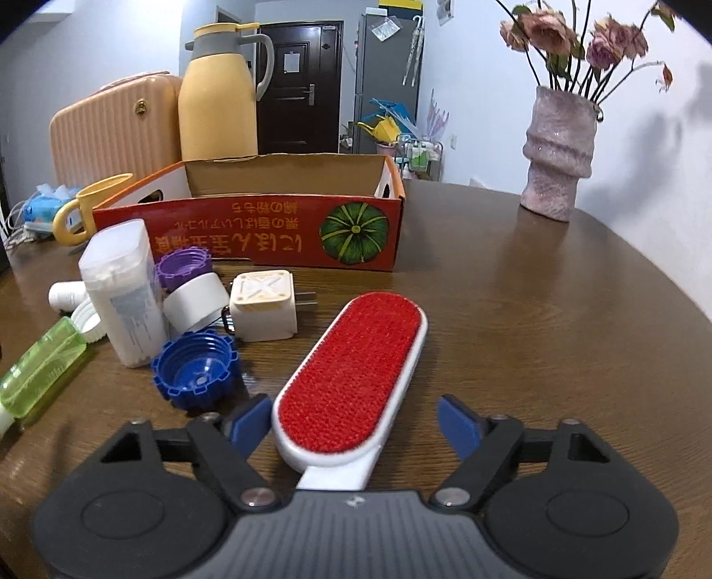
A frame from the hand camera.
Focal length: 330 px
In this photo, of the blue cap @ x=194, y=374 and the lint brush @ x=352, y=379, the more distant one is the blue cap.
Of the red cardboard box @ x=276, y=232 and the white plug adapter @ x=265, y=307, the one in front from the camera's view is the white plug adapter.
Side to side, the width of the white plug adapter @ x=265, y=307 is about four centimetres.
